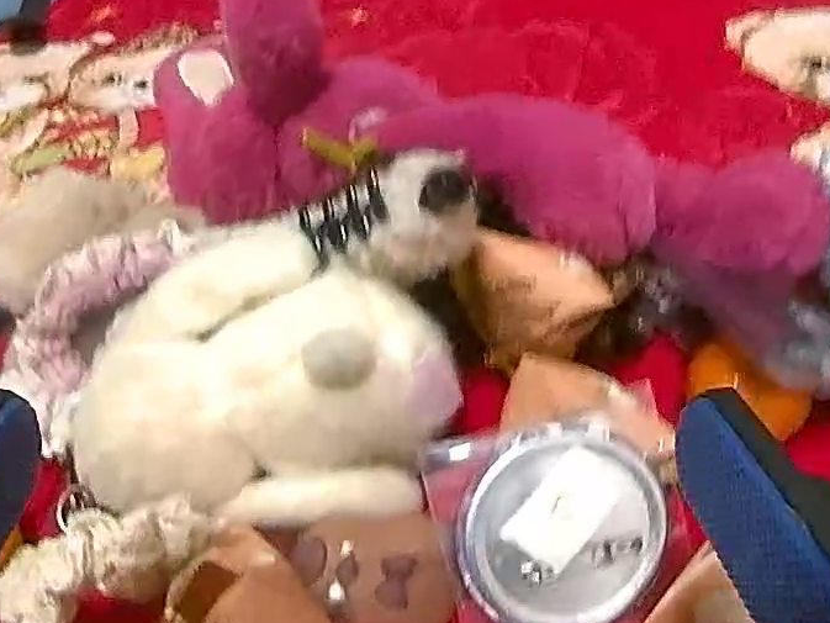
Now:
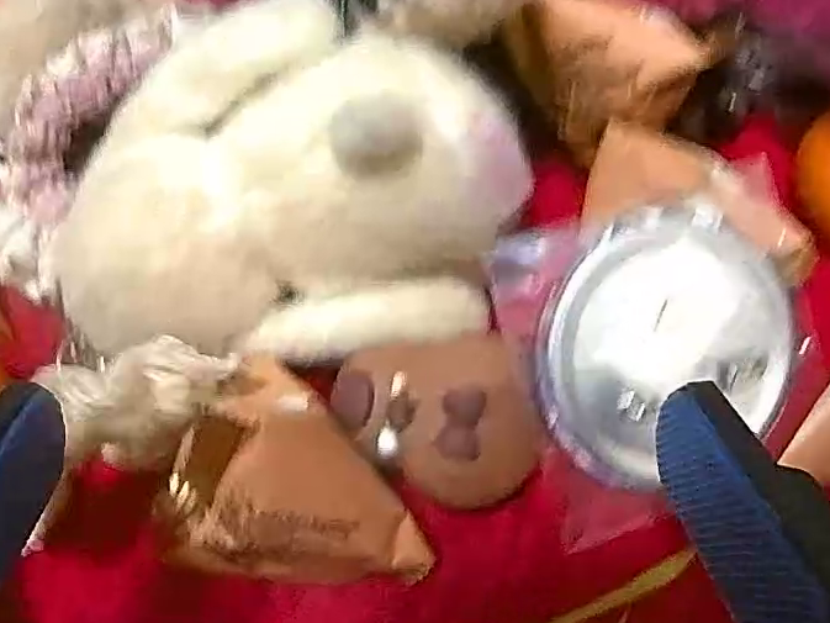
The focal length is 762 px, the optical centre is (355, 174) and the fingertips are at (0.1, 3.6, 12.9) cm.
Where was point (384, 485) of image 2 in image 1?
out of view
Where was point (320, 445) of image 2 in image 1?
[285, 591]
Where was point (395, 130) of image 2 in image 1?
[355, 356]
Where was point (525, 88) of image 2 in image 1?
[463, 313]
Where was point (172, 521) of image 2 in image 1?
out of view
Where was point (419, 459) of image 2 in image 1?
[361, 606]
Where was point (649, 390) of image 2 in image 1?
[545, 561]
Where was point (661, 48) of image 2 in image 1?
[575, 291]
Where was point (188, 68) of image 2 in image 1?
[188, 284]
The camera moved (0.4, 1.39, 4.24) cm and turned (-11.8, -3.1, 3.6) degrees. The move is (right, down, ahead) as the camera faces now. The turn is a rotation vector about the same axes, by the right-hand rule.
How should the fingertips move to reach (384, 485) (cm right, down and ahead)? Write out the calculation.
Same point in image 1: out of view, so can't triangulate
Estimated depth ≈ 13.2 cm
Right of the camera ≈ 0.5 cm
Down from the camera ≈ 5.7 cm
From the fingertips = (right, down, depth) − fingertips = (0.5, 5.7, 13.2) − (0.1, 3.6, 12.9) = (0.4, 2.1, 0.3) cm
Would closing now pinch that exact spot? no
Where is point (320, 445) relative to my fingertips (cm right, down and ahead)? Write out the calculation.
Same point in image 1: (285, 591)
Lens distortion: too large to triangulate
Estimated depth ≈ 12.1 cm
Right of the camera ≈ -0.6 cm
Down from the camera ≈ 4.5 cm
From the fingertips = (right, down, depth) − fingertips = (-0.6, 4.5, 12.1) − (0.1, 3.6, 12.9) = (-0.7, 0.9, -0.8) cm
Would closing now pinch that exact spot? yes
